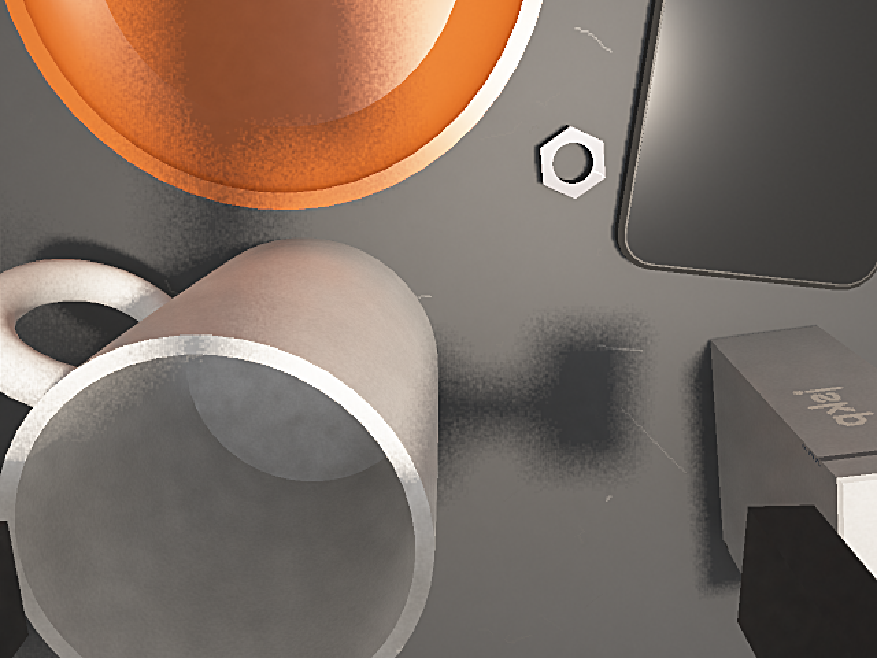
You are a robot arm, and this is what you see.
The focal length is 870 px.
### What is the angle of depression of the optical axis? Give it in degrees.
73°

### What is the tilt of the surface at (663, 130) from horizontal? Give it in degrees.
0°

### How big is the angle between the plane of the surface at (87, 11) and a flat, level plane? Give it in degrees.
19°

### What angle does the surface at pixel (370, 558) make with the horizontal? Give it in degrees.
89°

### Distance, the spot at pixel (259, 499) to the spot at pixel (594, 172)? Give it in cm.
12.6 centimeters

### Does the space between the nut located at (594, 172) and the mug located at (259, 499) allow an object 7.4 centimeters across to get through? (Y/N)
N

